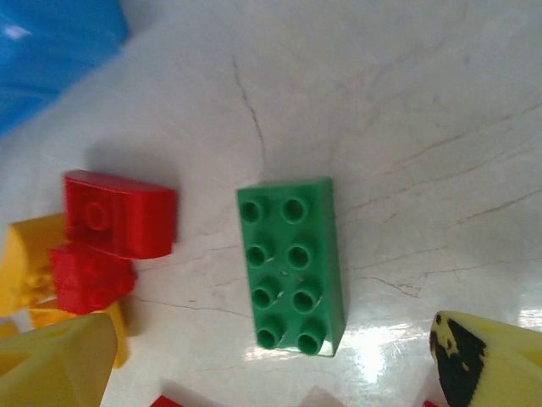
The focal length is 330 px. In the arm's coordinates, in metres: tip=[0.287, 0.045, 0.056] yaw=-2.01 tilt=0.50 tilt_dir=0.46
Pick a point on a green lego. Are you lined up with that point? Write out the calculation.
Green lego: pixel (286, 218)
Where the gripper would land: (299, 296)
Error right in the image ≈ -0.004 m
Error up in the image ≈ 0.027 m
Image right, in the arm's axes = (cos(yaw), sin(yaw)) = (cos(-2.01), sin(-2.01)) = (-0.425, -0.905)
Image up, in the arm's axes = (-sin(yaw), cos(yaw)) = (0.905, -0.425)
Move = error right × image right + error up × image up = -0.004 × (-0.425, -0.905) + 0.027 × (0.905, -0.425) = (0.026, -0.008) m
Goal = tip + move = (0.287, 0.045) + (0.026, -0.008) = (0.313, 0.037) m
Distance to move = √(0.026² + (-0.008)²) = 0.027 m
Lined up (within 0.02 m)? 0.027 ≥ 0.02, so no
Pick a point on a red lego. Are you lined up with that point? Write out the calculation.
Red lego: pixel (124, 218)
Where the gripper would land: (299, 296)
Error right in the image ≈ -0.082 m
Error up in the image ≈ 0.021 m
Image right, in the arm's axes = (cos(yaw), sin(yaw)) = (cos(-2.01), sin(-2.01)) = (-0.425, -0.905)
Image up, in the arm's axes = (-sin(yaw), cos(yaw)) = (0.905, -0.425)
Move = error right × image right + error up × image up = -0.082 × (-0.425, -0.905) + 0.021 × (0.905, -0.425) = (0.054, 0.065) m
Goal = tip + move = (0.287, 0.045) + (0.054, 0.065) = (0.341, 0.110) m
Distance to move = √(0.054² + 0.065²) = 0.085 m
Lined up (within 0.02 m)? 0.085 ≥ 0.02, so no
